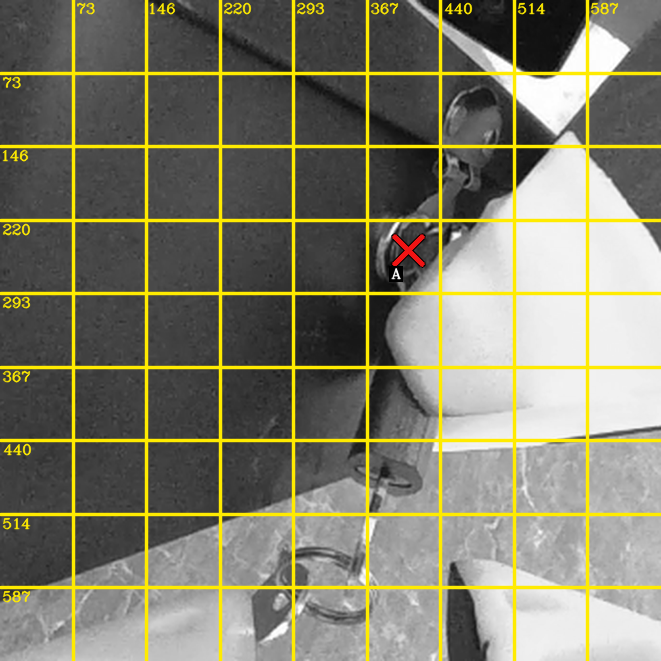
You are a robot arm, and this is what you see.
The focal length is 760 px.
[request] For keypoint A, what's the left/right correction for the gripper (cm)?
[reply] 0.8 cm right to line up with keypoint A.
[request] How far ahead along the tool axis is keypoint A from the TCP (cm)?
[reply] 3.6 cm from the fingertips.
